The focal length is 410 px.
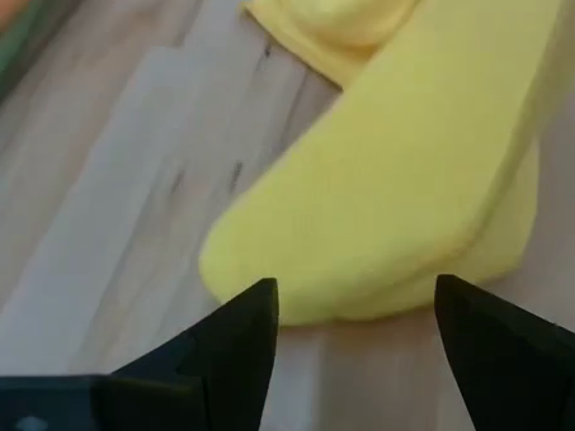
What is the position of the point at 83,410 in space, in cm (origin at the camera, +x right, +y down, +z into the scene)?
(-1.8, 1.7, 3.6)

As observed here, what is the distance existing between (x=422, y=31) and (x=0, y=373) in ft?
0.639

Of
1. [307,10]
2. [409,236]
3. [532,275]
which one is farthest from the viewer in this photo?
[307,10]

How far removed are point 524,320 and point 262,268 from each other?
0.079 meters

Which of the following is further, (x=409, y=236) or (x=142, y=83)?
(x=142, y=83)

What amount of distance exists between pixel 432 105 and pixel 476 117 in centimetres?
1.3

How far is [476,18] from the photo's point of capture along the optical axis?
11.6 centimetres

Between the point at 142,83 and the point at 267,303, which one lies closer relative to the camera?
the point at 267,303

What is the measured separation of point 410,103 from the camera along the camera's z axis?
0.121 m

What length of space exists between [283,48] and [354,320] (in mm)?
146

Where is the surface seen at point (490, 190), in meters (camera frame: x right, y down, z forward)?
(0.054, -0.007, 0.105)

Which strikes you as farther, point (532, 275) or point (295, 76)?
point (295, 76)

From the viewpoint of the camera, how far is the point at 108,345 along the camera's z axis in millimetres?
157

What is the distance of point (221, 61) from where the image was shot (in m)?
0.220

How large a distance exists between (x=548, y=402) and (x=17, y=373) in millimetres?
178

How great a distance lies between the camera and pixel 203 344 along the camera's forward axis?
0.225 ft

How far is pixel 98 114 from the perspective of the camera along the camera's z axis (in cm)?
22.1

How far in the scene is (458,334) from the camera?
8.7cm

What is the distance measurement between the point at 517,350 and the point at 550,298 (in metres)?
0.078

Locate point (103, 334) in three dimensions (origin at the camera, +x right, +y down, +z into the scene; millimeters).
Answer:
(-70, 45, 160)

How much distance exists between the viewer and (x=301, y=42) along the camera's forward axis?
205 mm

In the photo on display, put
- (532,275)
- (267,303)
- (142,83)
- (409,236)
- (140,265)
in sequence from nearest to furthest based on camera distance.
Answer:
1. (267,303)
2. (409,236)
3. (532,275)
4. (140,265)
5. (142,83)

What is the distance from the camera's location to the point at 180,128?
20.3cm
